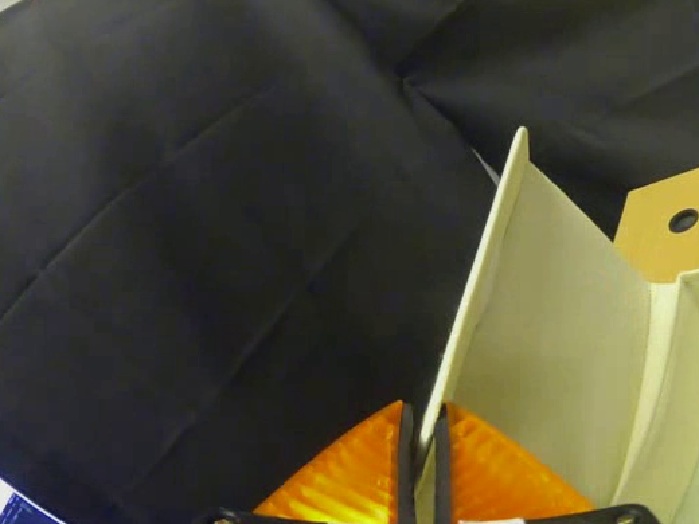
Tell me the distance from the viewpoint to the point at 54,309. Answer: 0.556 m
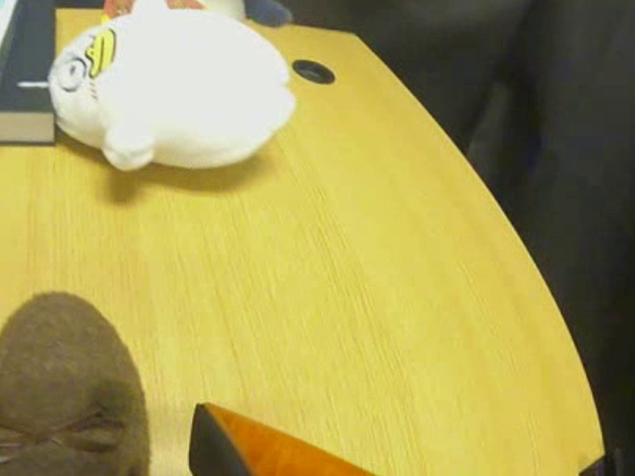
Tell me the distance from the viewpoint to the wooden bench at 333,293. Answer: 0.382 m
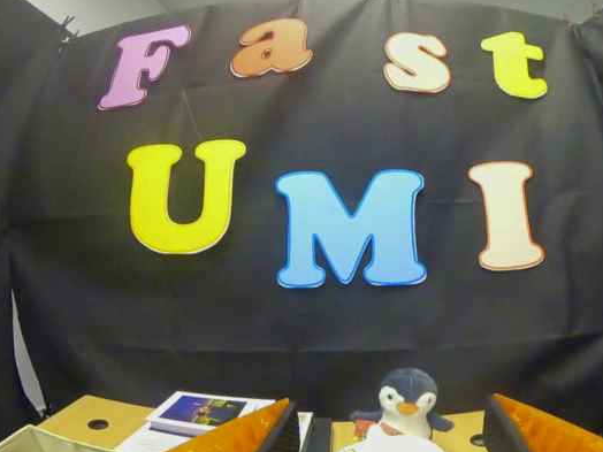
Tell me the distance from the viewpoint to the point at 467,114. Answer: 0.892 m
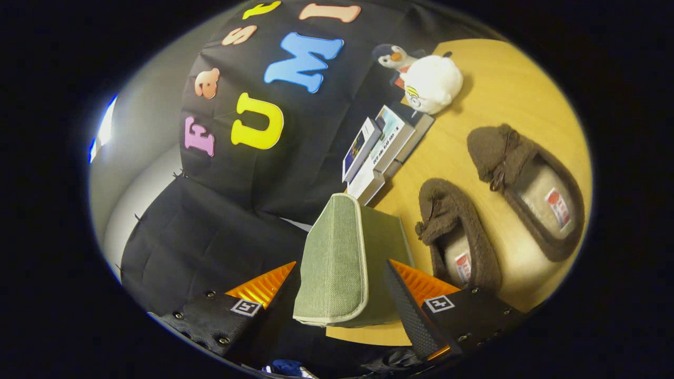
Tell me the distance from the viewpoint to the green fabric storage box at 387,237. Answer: 0.314 m
